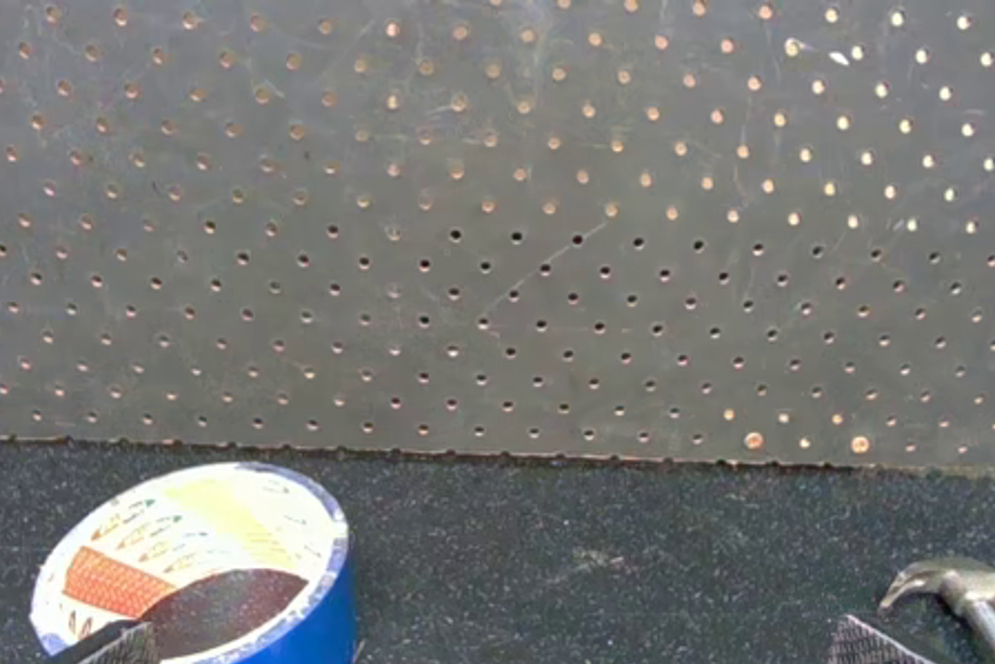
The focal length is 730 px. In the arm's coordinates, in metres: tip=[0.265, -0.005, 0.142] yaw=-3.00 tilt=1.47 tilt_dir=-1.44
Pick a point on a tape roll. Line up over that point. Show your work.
Tape roll: pixel (200, 611)
Where the gripper would land: below the picture
Error right in the picture ≈ -0.103 m
Error up in the picture ≈ 0.111 m
Picture right, in the arm's axes = (cos(yaw), sin(yaw)) = (cos(-3.00), sin(-3.00)) = (-0.990, -0.141)
Picture up, in the arm's axes = (-sin(yaw), cos(yaw)) = (0.141, -0.990)
Move = error right × picture right + error up × picture up = -0.103 × (-0.990, -0.141) + 0.111 × (0.141, -0.990) = (0.118, -0.095) m
New position = tip + move = (0.265, -0.005) + (0.118, -0.095) = (0.383, -0.100) m
Distance to move = √(0.118² + (-0.095)²) = 0.151 m
Lined up before moving (within 0.02 m)? 0.151 ≥ 0.02, so no
